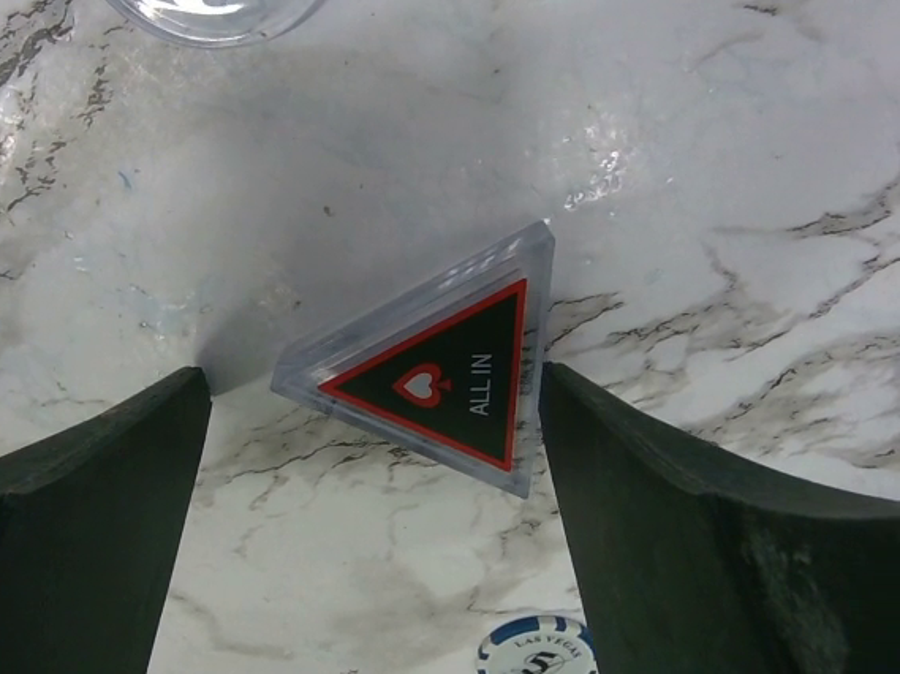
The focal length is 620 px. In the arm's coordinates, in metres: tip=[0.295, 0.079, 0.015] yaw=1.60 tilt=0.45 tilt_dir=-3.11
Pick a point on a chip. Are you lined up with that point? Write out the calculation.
Chip: at (540, 651)
Going straight down, the gripper lands at: (372, 379)
Error right in the image ≈ 0.051 m
Error up in the image ≈ -0.108 m
Image right, in the arm's axes = (cos(yaw), sin(yaw)) = (cos(1.60), sin(1.60)) = (-0.029, 1.000)
Image up, in the arm's axes = (-sin(yaw), cos(yaw)) = (-1.000, -0.029)
Move = error right * image right + error up * image up = 0.051 * (-0.029, 1.000) + (-0.108) * (-1.000, -0.029) = (0.107, 0.054) m
New position = tip + move = (0.295, 0.079) + (0.107, 0.054) = (0.402, 0.133) m
Distance to move = sqrt(0.107^2 + 0.054^2) = 0.120 m
Lined up (within 0.02 m)? 0.120 >= 0.02, so no
